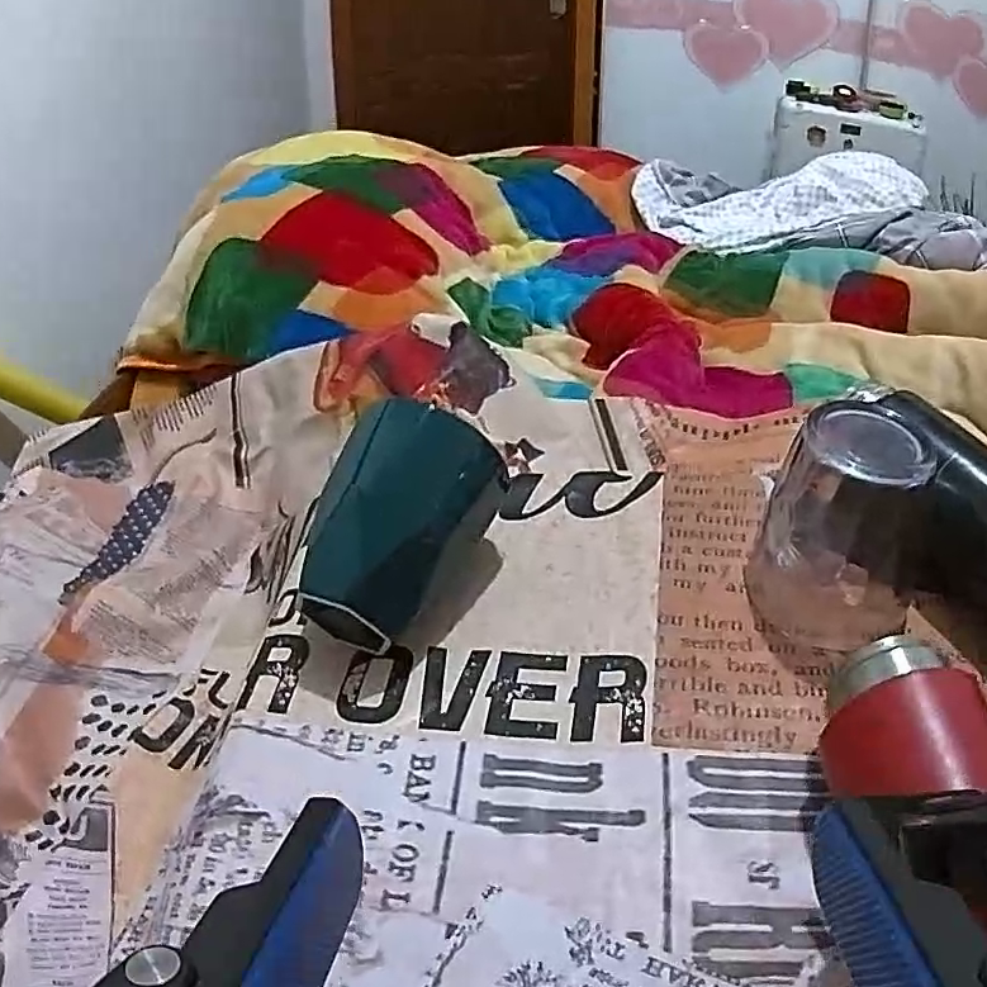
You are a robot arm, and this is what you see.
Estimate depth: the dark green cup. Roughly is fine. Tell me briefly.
The dark green cup sits 282 mm from the camera.
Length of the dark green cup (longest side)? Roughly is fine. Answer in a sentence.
The maximum extent of the dark green cup is roughly 97 mm.
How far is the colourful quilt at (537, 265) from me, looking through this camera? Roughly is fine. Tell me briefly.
The colourful quilt sits 826 mm from the camera.
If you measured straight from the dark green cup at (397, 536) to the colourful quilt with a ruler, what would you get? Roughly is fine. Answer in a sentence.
The dark green cup and the colourful quilt are 655 mm apart.
